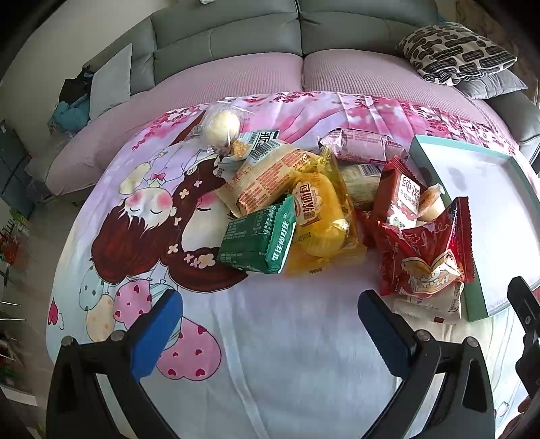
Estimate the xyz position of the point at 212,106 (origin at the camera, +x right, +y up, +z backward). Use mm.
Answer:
(-82, 181, -251)

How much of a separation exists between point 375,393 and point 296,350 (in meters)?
0.08

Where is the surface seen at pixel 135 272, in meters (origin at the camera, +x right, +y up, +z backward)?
(-0.150, -0.044, -0.194)

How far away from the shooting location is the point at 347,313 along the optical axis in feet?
0.49

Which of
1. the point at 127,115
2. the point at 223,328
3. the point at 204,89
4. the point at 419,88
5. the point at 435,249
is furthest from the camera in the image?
the point at 127,115

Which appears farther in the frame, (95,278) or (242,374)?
(95,278)

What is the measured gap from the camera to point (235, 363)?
0.14 meters

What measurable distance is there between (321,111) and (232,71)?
46.2cm

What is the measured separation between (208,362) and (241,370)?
2.9cm

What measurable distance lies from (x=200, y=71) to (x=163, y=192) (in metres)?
0.71

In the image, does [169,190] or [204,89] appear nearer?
[169,190]

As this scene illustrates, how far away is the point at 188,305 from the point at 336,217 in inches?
5.83

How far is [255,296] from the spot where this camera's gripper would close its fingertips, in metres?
0.04

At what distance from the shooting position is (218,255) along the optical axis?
0.593 ft

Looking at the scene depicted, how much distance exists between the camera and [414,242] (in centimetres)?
11.5

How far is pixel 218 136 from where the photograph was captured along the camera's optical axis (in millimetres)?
245

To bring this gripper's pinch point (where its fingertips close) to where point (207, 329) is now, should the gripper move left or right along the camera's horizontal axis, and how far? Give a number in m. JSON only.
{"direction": "left", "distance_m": 0.053}

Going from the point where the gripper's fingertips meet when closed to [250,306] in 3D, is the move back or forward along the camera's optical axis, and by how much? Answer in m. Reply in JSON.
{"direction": "forward", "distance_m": 0.035}

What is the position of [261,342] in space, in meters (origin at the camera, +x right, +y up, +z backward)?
(-0.006, -0.088, -0.149)

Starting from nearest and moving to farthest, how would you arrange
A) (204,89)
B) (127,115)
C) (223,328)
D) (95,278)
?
(223,328) → (95,278) → (204,89) → (127,115)

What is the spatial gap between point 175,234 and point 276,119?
231 millimetres

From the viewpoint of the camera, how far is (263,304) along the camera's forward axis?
165 millimetres

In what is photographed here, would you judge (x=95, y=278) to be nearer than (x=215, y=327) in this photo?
No

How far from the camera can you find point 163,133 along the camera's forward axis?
0.34m

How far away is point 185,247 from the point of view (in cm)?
20.5

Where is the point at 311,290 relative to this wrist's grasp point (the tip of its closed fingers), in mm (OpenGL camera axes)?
(35, -13, -34)

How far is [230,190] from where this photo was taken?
199mm
